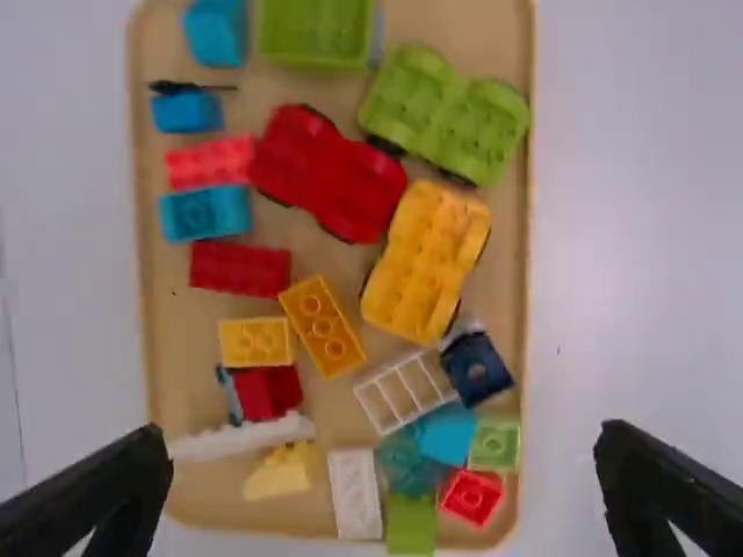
The red car at (323, 173) has a depth from the camera of 28.4 cm.
Edge to edge, the green car at (466, 124) spans 5.2 cm.
The estimated width of the yellow brick at (329, 337) is 3.2 cm.
The real-world width of the red car at (323, 173) is close to 5.1 cm.
The segment joining the red car at (323, 173) and the green car at (466, 124) has a length of 9.2 cm.
Measured end to end, the red car at (323, 173) is approximately 9.5 cm.
